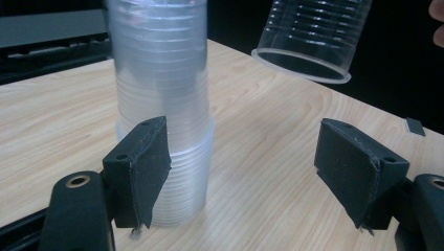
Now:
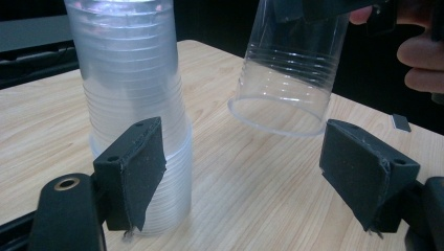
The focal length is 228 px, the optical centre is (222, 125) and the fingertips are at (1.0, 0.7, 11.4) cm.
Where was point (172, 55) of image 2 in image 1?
[202, 49]
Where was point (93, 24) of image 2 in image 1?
[132, 14]
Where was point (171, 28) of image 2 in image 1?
[203, 23]
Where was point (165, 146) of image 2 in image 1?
[188, 140]
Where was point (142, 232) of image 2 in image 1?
[159, 223]
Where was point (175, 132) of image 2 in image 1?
[199, 124]
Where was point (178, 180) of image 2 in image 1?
[197, 173]
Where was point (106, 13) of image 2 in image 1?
[144, 3]
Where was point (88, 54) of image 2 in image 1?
[124, 44]
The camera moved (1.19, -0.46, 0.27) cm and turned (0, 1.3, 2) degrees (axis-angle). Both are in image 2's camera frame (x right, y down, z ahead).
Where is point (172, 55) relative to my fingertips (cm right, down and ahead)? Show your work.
Same point in image 1: (202, 49)
Lens distortion: small
Without the rotation = (202, 49) rotated by (0, -1.3, -2) degrees = (194, 50)
Parallax in x = 194 - 172 = 22 px
Pixels from centre = 194 - 222 = -28 px
Depth = (focal length * move right - pixels from centre * move ahead) / parallax = (228 * 1.19 - (-28) * 0.27) / 22 = (271.32 - (-7.56)) / 22 = 278.88 / 22 = 12.7 cm
Right of the camera = (x - centre x) * depth / focal length = (172 - 222) * 12.7 / 228 = -2.8 cm
Down from the camera = (y - centre y) * depth / focal length = (55 - 125) * 12.7 / 228 = -3.9 cm
From the fingertips = (right, down, depth) - fingertips = (-2.8, -3.9, 12.7) - (1.0, 0.7, 11.4) = (-3.8, -4.6, 1.3) cm
Would the fingertips close on that exact spot? no
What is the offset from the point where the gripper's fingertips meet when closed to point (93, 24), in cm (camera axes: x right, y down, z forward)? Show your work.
Same point in image 1: (132, 14)
Lens distortion: small
Without the rotation = (132, 14) rotated by (0, -1.3, -2) degrees = (122, 16)
Parallax in x = 122 - 93 = 29 px
Pixels from centre = 122 - 222 = -100 px
Depth = (focal length * move right - pixels from centre * move ahead) / parallax = (228 * 1.19 - (-100) * 0.27) / 29 = (271.32 - (-27)) / 29 = 298.32 / 29 = 10.3 cm
Right of the camera = (x - centre x) * depth / focal length = (93 - 222) * 10.3 / 228 = -5.8 cm
Down from the camera = (y - centre y) * depth / focal length = (24 - 125) * 10.3 / 228 = -4.6 cm
From the fingertips = (right, down, depth) - fingertips = (-5.8, -4.6, 10.3) - (1.0, 0.7, 11.4) = (-6.8, -5.3, -1.1) cm
Would the fingertips close on that exact spot? no
